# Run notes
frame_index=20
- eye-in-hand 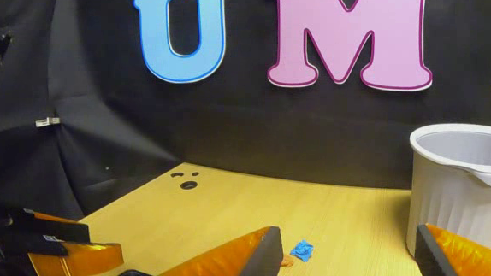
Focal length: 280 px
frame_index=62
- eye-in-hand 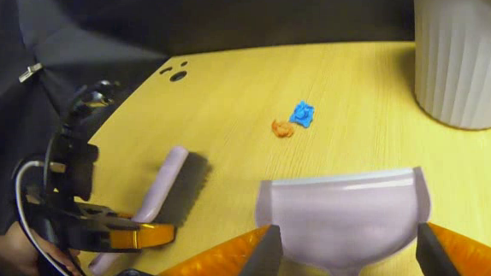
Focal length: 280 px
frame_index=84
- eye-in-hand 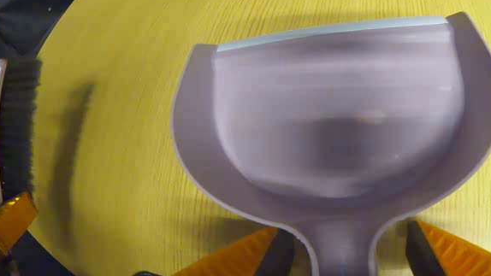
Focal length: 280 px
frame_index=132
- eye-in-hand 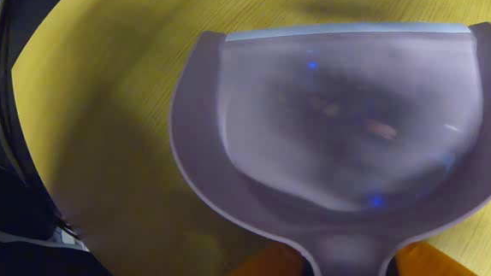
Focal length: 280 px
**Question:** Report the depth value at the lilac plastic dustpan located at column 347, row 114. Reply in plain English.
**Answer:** Along the camera's viewing axis, the lilac plastic dustpan located at column 347, row 114 is 156 mm out.

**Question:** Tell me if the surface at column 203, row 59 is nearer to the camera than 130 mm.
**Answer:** No

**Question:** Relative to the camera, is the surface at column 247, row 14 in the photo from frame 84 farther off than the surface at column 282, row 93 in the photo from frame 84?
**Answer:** Yes

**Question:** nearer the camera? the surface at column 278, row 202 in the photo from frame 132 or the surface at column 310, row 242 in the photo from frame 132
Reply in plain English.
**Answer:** Of the surface at column 278, row 202 in the photo from frame 132 and the surface at column 310, row 242 in the photo from frame 132, the shallower in depth is the surface at column 310, row 242 in the photo from frame 132.

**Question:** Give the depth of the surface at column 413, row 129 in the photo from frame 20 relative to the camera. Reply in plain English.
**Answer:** The surface at column 413, row 129 in the photo from frame 20 appears at a camera distance of 491 mm.

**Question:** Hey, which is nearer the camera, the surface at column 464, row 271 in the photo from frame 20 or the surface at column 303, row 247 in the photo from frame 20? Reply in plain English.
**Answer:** From the camera's viewpoint, the closer of the surface at column 464, row 271 in the photo from frame 20 and the surface at column 303, row 247 in the photo from frame 20 is the surface at column 464, row 271 in the photo from frame 20.

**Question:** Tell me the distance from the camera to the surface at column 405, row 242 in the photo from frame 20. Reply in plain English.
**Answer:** Measured from the camera, the surface at column 405, row 242 in the photo from frame 20 is 430 mm away.

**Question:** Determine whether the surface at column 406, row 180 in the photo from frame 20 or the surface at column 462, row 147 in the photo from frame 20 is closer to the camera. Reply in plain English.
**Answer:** From the camera's viewpoint, the closer of the surface at column 406, row 180 in the photo from frame 20 and the surface at column 462, row 147 in the photo from frame 20 is the surface at column 462, row 147 in the photo from frame 20.

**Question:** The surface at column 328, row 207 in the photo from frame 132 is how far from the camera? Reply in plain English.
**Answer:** The surface at column 328, row 207 in the photo from frame 132 sits 145 mm from the camera.

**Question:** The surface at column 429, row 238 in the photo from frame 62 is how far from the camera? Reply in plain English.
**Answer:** From the lens, the surface at column 429, row 238 in the photo from frame 62 is about 106 mm away.

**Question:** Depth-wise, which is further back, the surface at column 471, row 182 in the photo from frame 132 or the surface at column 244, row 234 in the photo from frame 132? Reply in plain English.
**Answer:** Between the surface at column 471, row 182 in the photo from frame 132 and the surface at column 244, row 234 in the photo from frame 132, the greater distance from the camera belongs to the surface at column 244, row 234 in the photo from frame 132.

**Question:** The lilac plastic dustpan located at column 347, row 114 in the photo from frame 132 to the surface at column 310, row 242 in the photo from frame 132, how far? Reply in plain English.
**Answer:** Going straight from the lilac plastic dustpan located at column 347, row 114 in the photo from frame 132 to the surface at column 310, row 242 in the photo from frame 132 covers 86 mm.

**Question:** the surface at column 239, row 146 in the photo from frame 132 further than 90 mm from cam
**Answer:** Yes

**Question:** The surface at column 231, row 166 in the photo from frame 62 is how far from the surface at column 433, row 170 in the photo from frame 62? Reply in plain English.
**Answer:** The distance separating the surface at column 433, row 170 in the photo from frame 62 and the surface at column 231, row 166 in the photo from frame 62 is roughly 292 mm.

